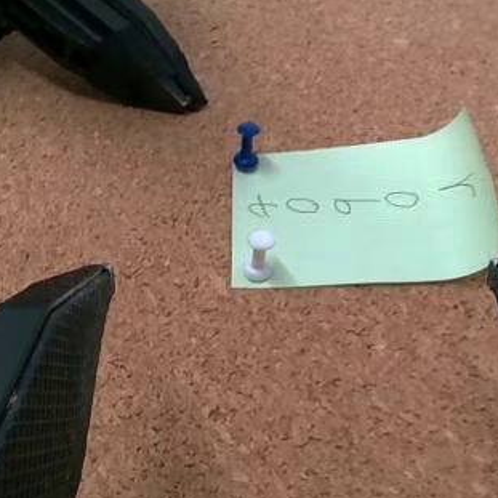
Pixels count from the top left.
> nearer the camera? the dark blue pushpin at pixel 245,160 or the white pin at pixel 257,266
The white pin.
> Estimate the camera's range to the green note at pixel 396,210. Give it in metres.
Approx. 0.175 metres.
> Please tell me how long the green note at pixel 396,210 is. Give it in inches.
Approx. 3.0 inches.
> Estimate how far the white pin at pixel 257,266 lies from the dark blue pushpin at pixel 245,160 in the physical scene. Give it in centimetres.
Approx. 4.0 centimetres.
